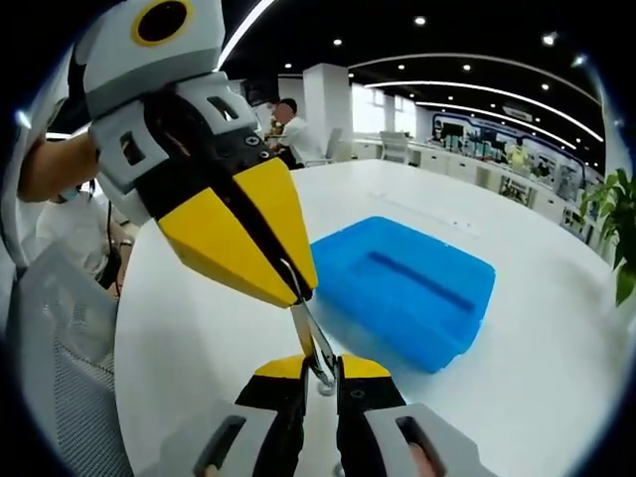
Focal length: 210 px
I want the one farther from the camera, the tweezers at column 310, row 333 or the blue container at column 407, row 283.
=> the blue container
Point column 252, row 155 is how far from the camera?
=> 6.9 centimetres
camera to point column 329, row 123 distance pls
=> 318.1 centimetres
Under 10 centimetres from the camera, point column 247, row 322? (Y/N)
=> N
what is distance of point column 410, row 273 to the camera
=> 23.9 centimetres
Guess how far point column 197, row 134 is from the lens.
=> 6.3 centimetres
